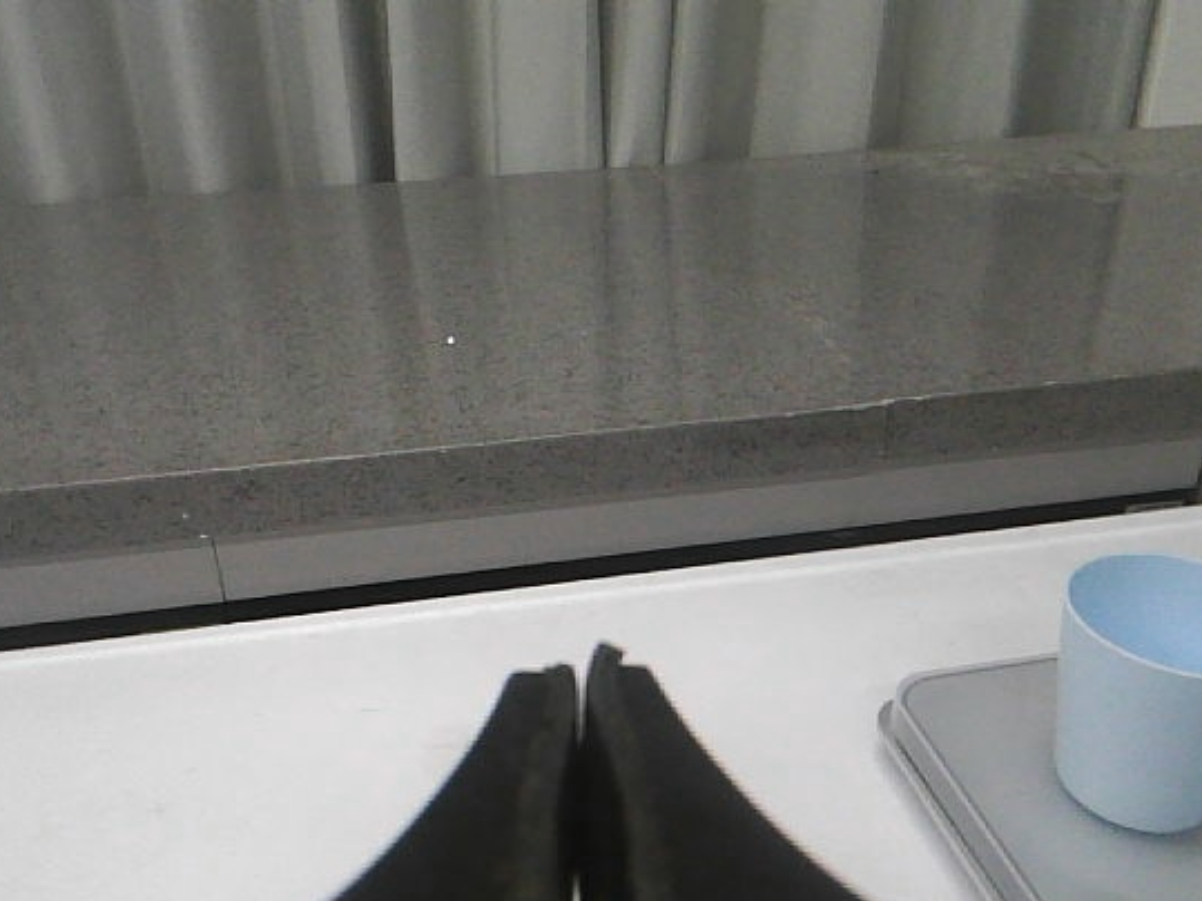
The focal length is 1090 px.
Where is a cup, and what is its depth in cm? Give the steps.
Position in the image: (1147, 670)
Endpoints: (1160, 833), (1181, 557)
Size in pixels = sqrt((1181 - 1160)^2 + (833 - 557)^2) = 277 px
Real size: about 10.1 cm
Distance from the camera = focal length * real size / size in pixels = 1090 * 10.1 / 277 = 39.7 cm
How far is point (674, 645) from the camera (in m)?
0.575
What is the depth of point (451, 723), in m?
0.528
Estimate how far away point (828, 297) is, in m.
0.762
